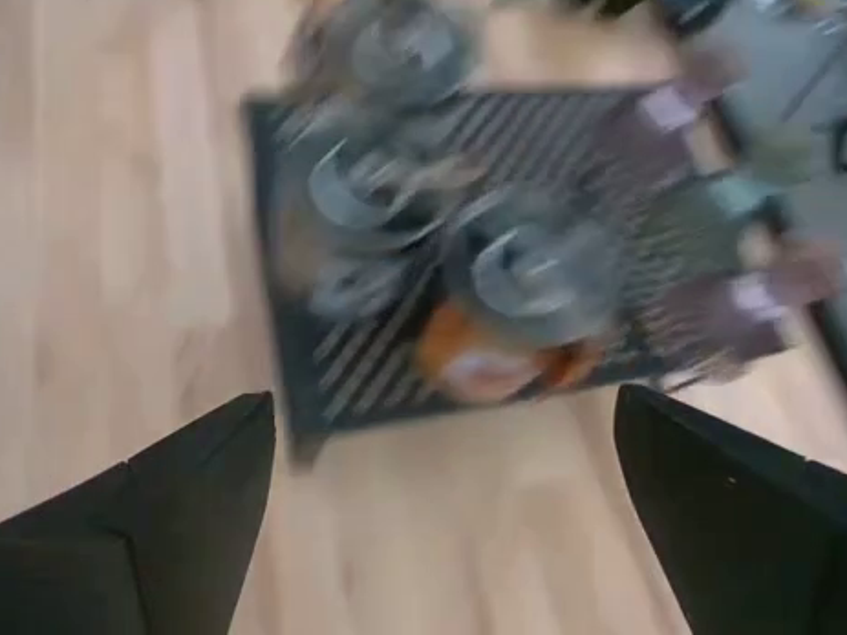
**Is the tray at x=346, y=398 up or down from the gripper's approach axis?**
Down

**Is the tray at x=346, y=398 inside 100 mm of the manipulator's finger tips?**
No

